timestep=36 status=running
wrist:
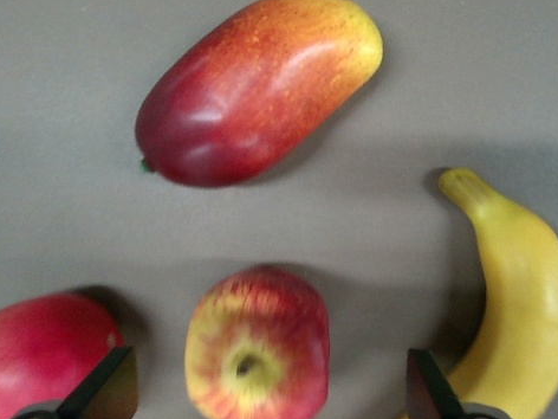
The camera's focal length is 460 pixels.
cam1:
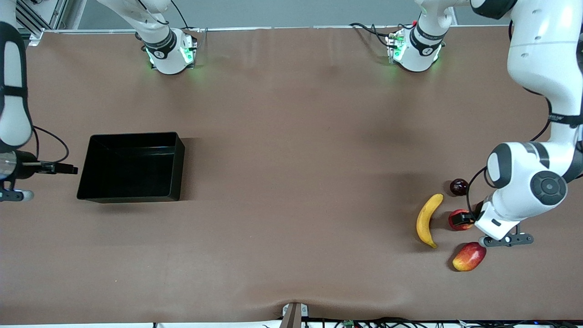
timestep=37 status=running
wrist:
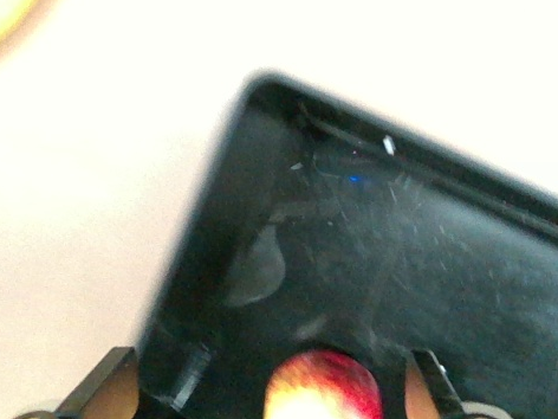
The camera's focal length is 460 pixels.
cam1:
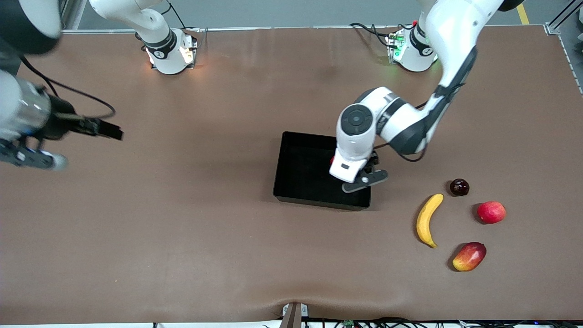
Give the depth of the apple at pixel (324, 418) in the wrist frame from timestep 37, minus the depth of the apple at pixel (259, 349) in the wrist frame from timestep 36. 3.4 centimeters.
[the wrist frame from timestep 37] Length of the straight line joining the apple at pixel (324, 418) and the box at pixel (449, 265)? Roughly 11.7 centimeters.
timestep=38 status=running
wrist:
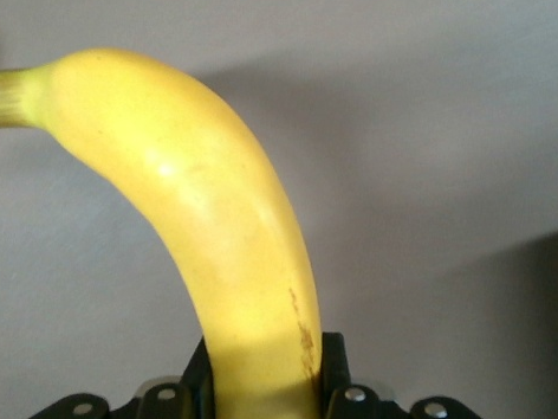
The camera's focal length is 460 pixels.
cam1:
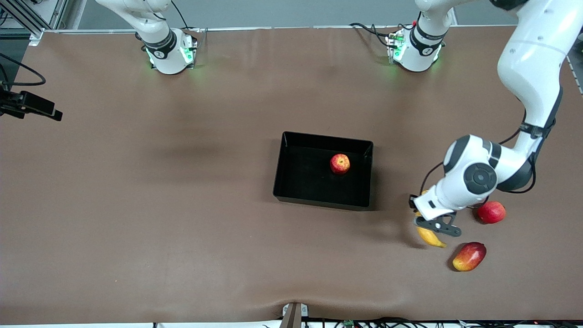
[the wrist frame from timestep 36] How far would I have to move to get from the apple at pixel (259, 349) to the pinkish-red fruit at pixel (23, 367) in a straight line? Roughly 10.5 centimeters.
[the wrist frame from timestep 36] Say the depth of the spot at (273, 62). Roughly 18.8 centimeters.
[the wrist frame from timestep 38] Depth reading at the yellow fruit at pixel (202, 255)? Roughly 12.2 centimeters.
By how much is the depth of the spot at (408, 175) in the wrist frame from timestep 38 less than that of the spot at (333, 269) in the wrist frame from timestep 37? 6.4 centimeters.
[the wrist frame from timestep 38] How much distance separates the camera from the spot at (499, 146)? Roughly 22.0 centimeters.
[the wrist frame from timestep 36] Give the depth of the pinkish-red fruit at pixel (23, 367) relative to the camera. Roughly 20.6 centimeters.
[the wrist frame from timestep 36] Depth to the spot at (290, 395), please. Roughly 19.3 centimeters.
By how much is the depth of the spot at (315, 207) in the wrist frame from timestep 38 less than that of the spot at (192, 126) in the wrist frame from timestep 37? 6.8 centimeters.
